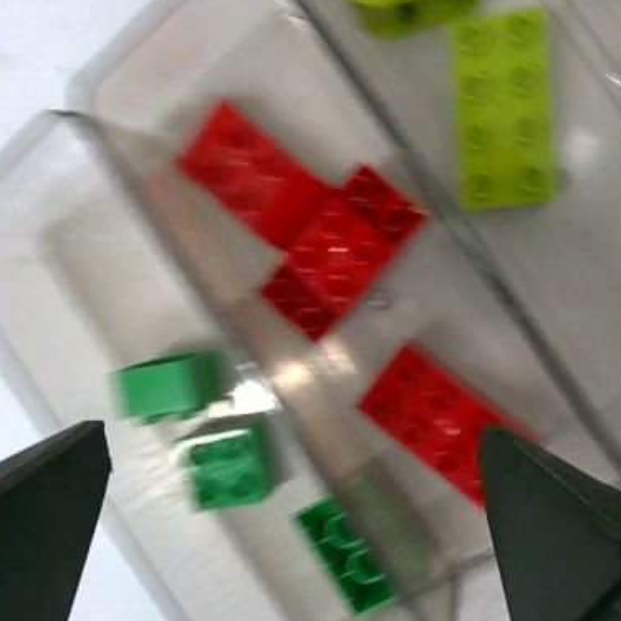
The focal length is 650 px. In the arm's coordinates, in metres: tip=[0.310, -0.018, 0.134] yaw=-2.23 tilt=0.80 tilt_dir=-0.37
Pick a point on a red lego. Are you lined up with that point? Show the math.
Red lego: pixel (232, 161)
Going straight down, the gripper lands at: (377, 379)
Gap right in the image ≈ -0.057 m
Gap up in the image ≈ 0.081 m
Image right, in the arm's axes = (cos(yaw), sin(yaw)) = (cos(-2.23), sin(-2.23)) = (-0.612, -0.790)
Image up, in the arm's axes = (-sin(yaw), cos(yaw)) = (0.790, -0.612)
Move = gap right × image right + gap up × image up = -0.057 × (-0.612, -0.790) + 0.081 × (0.790, -0.612) = (0.099, -0.005) m
Target = tip + move = (0.310, -0.018) + (0.099, -0.005) = (0.409, -0.023) m
Distance to move = √(0.099² + (-0.005)²) = 0.099 m
Lined up (within 0.02 m)? 0.099 ≥ 0.02, so no
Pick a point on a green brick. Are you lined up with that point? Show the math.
Green brick: pixel (156, 389)
Going straight down, the gripper lands at: (377, 379)
Gap right in the image ≈ -0.083 m
Gap up in the image ≈ -0.006 m
Image right, in the arm's axes = (cos(yaw), sin(yaw)) = (cos(-2.23), sin(-2.23)) = (-0.612, -0.790)
Image up, in the arm's axes = (-sin(yaw), cos(yaw)) = (0.790, -0.612)
Move = gap right × image right + gap up × image up = -0.083 × (-0.612, -0.790) + (-0.006) × (0.790, -0.612) = (0.046, 0.069) m
Target = tip + move = (0.310, -0.018) + (0.046, 0.069) = (0.356, 0.051) m
Distance to move = √(0.046² + 0.069²) = 0.083 m
Lined up (within 0.02 m)? 0.083 ≥ 0.02, so no
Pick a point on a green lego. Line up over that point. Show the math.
Green lego: pixel (497, 50)
Going straight down, the gripper lands at: (377, 379)
Gap right in the image ≈ 0.041 m
Gap up in the image ≈ 0.112 m
Image right, in the arm's axes = (cos(yaw), sin(yaw)) = (cos(-2.23), sin(-2.23)) = (-0.612, -0.790)
Image up, in the arm's axes = (-sin(yaw), cos(yaw)) = (0.790, -0.612)
Move = gap right × image right + gap up × image up = 0.041 × (-0.612, -0.790) + 0.112 × (0.790, -0.612) = (0.063, -0.101) m
Target = tip + move = (0.310, -0.018) + (0.063, -0.101) = (0.373, -0.119) m
Distance to move = √(0.063² + (-0.101)²) = 0.119 m
Lined up already (within 0.02 m)? 0.119 ≥ 0.02, so no
